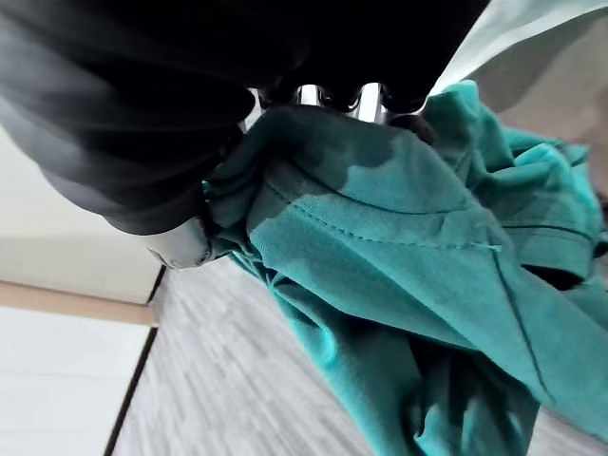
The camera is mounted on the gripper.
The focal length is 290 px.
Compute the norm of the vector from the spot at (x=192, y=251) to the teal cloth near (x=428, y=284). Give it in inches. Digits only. 2.6
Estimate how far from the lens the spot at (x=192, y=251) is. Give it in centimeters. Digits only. 8.5
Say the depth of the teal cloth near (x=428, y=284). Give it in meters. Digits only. 0.069
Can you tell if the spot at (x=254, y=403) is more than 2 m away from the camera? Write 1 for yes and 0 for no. 0
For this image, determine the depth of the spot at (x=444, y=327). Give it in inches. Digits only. 2.9
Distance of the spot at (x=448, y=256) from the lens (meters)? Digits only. 0.067
